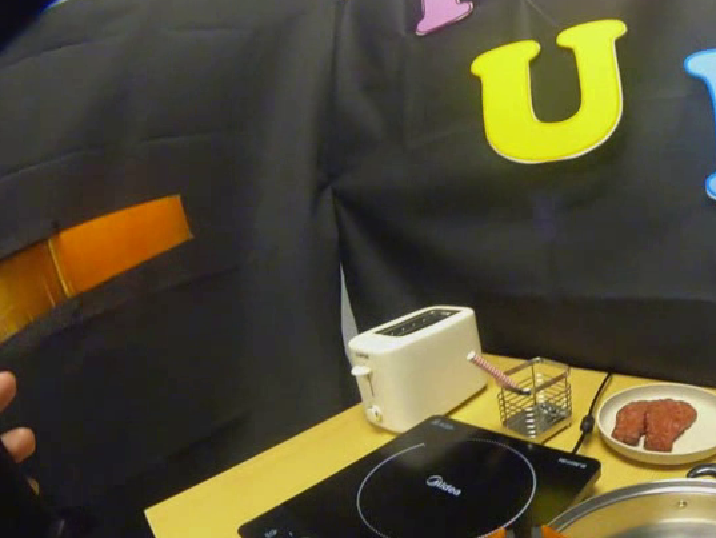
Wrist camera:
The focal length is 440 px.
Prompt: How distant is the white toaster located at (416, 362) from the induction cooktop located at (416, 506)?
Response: Around 0.279m.

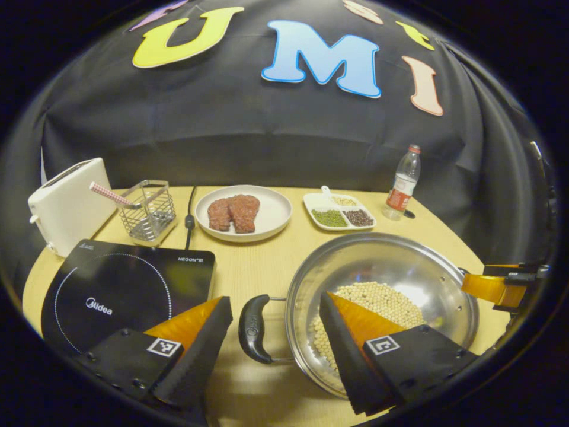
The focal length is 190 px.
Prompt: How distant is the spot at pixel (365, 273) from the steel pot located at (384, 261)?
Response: Around 0.038m.

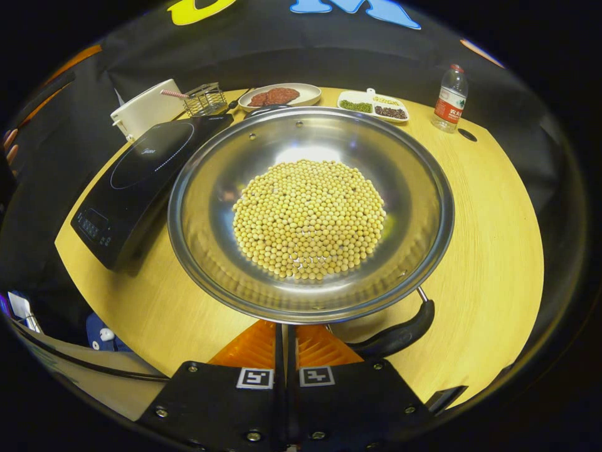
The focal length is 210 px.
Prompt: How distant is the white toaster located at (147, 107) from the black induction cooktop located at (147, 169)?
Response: Around 0.326m.

